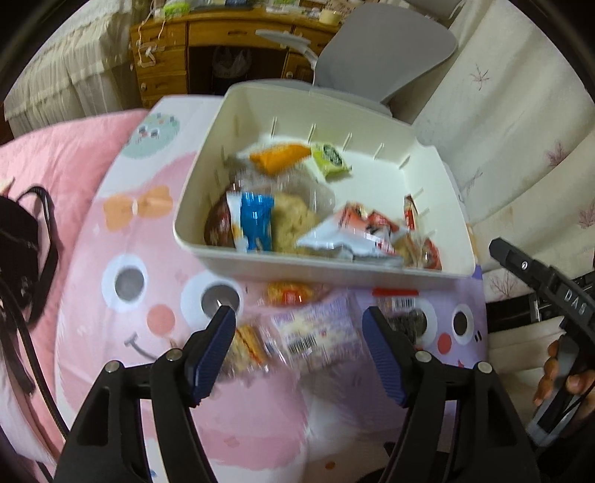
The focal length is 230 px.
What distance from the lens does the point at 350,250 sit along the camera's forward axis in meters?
0.186

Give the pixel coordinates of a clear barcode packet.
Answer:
(316, 331)

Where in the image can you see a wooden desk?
(208, 48)

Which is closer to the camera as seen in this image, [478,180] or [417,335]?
[417,335]

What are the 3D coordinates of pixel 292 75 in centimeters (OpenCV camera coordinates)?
(-2.0, -85.3, 87.0)

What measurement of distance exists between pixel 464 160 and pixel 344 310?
1.552 feet

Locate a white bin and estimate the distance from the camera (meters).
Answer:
[372,273], 0.191 meters

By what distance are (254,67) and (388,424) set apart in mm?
1696

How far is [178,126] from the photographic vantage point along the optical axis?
12.01 inches

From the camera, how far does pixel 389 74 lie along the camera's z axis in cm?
46.9

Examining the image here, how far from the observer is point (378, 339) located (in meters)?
0.087

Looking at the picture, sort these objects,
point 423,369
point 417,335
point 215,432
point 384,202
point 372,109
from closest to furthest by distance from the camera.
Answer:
point 423,369, point 215,432, point 417,335, point 384,202, point 372,109

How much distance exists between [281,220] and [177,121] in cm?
28.9

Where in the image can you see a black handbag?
[22, 242]

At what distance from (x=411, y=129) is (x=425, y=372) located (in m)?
0.360

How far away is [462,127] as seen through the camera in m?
0.363

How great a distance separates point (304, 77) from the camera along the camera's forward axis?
0.875 meters

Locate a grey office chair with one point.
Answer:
(379, 48)

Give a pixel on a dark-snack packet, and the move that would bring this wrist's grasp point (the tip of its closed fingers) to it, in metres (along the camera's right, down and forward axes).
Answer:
(404,316), offset (0.136, 0.046, 0.130)

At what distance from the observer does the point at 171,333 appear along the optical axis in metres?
0.200

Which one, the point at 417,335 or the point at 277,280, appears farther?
the point at 417,335

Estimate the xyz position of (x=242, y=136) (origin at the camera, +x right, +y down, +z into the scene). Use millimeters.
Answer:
(-82, -175, 308)

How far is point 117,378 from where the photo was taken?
0.054m
